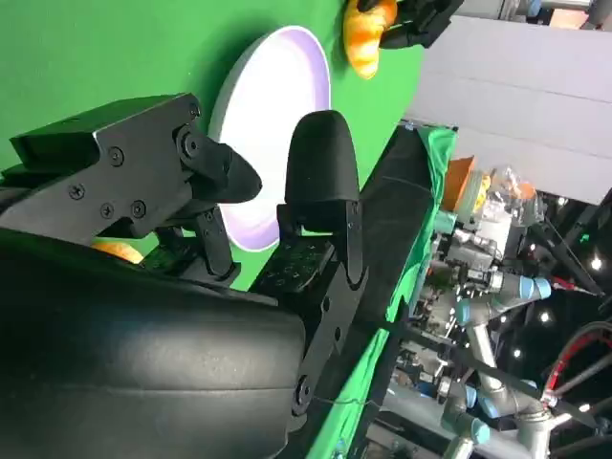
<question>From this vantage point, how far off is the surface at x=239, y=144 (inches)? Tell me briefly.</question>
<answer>The surface at x=239, y=144 has a depth from the camera of 12.6 inches.</answer>
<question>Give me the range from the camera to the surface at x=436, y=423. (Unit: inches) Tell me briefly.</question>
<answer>The distance from the camera to the surface at x=436, y=423 is 47.6 inches.</answer>
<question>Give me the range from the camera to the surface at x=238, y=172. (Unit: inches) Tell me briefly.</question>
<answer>In camera coordinates, the surface at x=238, y=172 has a depth of 5.0 inches.</answer>
